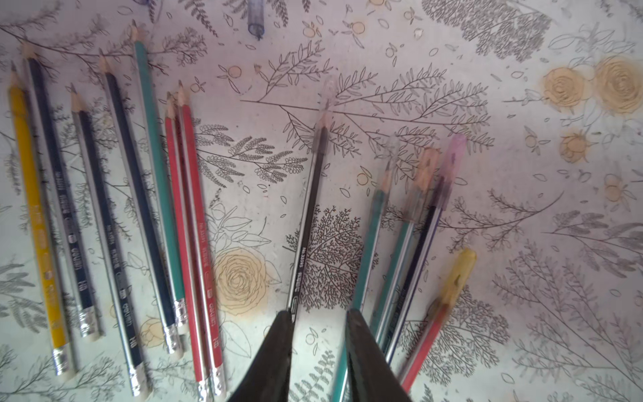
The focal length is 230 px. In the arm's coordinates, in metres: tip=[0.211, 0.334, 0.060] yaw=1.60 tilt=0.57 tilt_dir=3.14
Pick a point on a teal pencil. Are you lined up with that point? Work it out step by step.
Teal pencil: pixel (163, 194)
Spot straight below the gripper: (317, 292)
Error right in the image ≈ -0.094 m
Error up in the image ≈ 0.056 m
Image right, in the arm's axes = (cos(yaw), sin(yaw)) = (cos(1.60), sin(1.60)) = (-0.029, 1.000)
Image up, in the arm's axes = (-sin(yaw), cos(yaw)) = (-1.000, -0.029)
Move = error right · image right + error up · image up = -0.094 · (-0.029, 1.000) + 0.056 · (-1.000, -0.029) = (-0.053, -0.096) m
Goal = tip + move = (0.211, 0.334) + (-0.053, -0.096) = (0.158, 0.238) m
Distance to move = √((-0.053)² + (-0.096)²) = 0.110 m
Lined up (within 0.02 m)? 0.110 ≥ 0.02, so no
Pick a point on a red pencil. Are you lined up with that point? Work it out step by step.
Red pencil: pixel (199, 226)
Spot straight below the gripper: (317, 292)
Error right in the image ≈ -0.072 m
Error up in the image ≈ 0.038 m
Image right, in the arm's axes = (cos(yaw), sin(yaw)) = (cos(1.60), sin(1.60)) = (-0.029, 1.000)
Image up, in the arm's axes = (-sin(yaw), cos(yaw)) = (-1.000, -0.029)
Move = error right · image right + error up · image up = -0.072 · (-0.029, 1.000) + 0.038 · (-1.000, -0.029) = (-0.036, -0.073) m
Goal = tip + move = (0.211, 0.334) + (-0.036, -0.073) = (0.175, 0.261) m
Distance to move = √((-0.036)² + (-0.073)²) = 0.081 m
Lined up (within 0.02 m)? 0.081 ≥ 0.02, so no
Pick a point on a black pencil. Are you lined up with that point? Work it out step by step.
Black pencil: pixel (121, 126)
Spot straight below the gripper: (317, 292)
Error right in the image ≈ -0.122 m
Error up in the image ≈ 0.096 m
Image right, in the arm's axes = (cos(yaw), sin(yaw)) = (cos(1.60), sin(1.60)) = (-0.029, 1.000)
Image up, in the arm's axes = (-sin(yaw), cos(yaw)) = (-1.000, -0.029)
Move = error right · image right + error up · image up = -0.122 · (-0.029, 1.000) + 0.096 · (-1.000, -0.029) = (-0.092, -0.125) m
Goal = tip + move = (0.211, 0.334) + (-0.092, -0.125) = (0.119, 0.209) m
Distance to move = √((-0.092)² + (-0.125)²) = 0.155 m
Lined up (within 0.02 m)? 0.155 ≥ 0.02, so no
